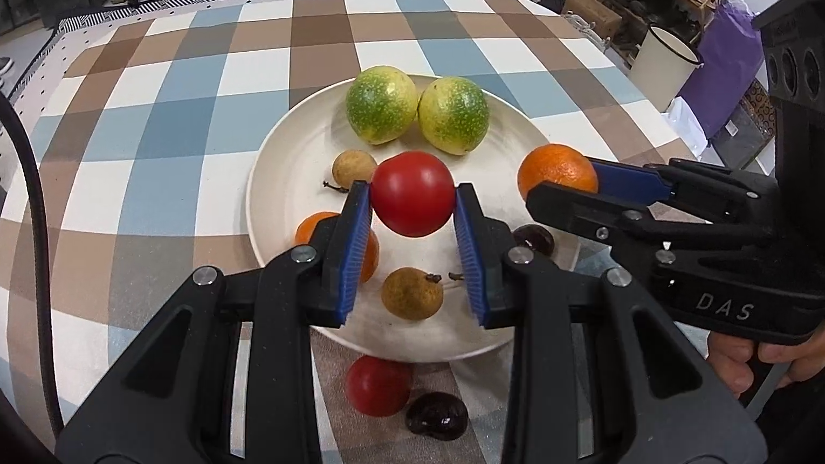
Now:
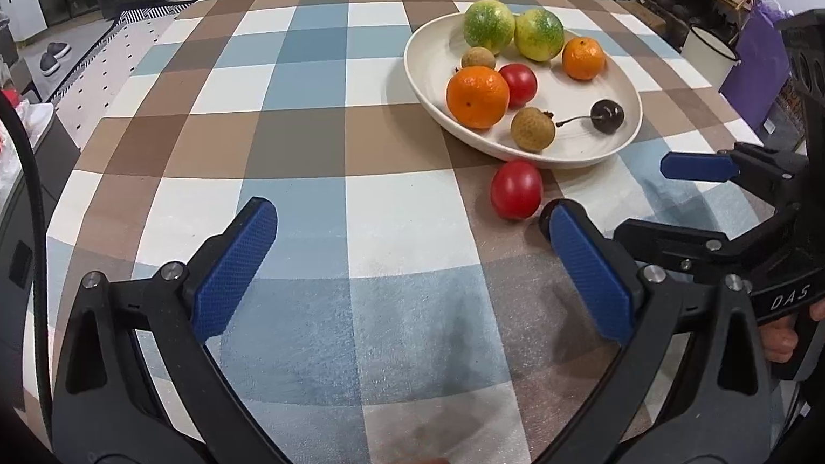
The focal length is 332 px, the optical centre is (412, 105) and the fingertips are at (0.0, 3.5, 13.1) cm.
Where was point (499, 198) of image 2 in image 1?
[356, 396]
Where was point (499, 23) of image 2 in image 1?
[389, 106]
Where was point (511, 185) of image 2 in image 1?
[370, 385]
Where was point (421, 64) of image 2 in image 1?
[283, 173]
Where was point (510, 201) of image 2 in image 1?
[368, 401]
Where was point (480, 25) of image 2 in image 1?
[364, 105]
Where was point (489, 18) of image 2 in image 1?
[376, 97]
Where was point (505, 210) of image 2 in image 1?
[363, 409]
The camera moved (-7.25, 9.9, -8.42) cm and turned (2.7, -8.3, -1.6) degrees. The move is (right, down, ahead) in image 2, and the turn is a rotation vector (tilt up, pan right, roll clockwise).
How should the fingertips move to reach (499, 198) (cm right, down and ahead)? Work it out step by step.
Same point in image 1: (356, 396)
Lens distortion: too large to triangulate
Depth by eye ≈ 20.2 cm
Right of the camera ≈ 5.5 cm
Down from the camera ≈ 5.9 cm
Offset = (right, down, depth) − fingertips = (5.5, 5.9, 20.2) − (0.0, 3.5, 13.1) = (5.5, 2.4, 7.1) cm
Between the fingers? no
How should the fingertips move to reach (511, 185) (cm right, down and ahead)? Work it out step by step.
Same point in image 1: (370, 385)
Lens distortion: too large to triangulate
Depth by eye ≈ 19.9 cm
Right of the camera ≈ 6.2 cm
Down from the camera ≈ 5.0 cm
Offset = (right, down, depth) − fingertips = (6.2, 5.0, 19.9) − (0.0, 3.5, 13.1) = (6.2, 1.5, 6.8) cm
Between the fingers? no
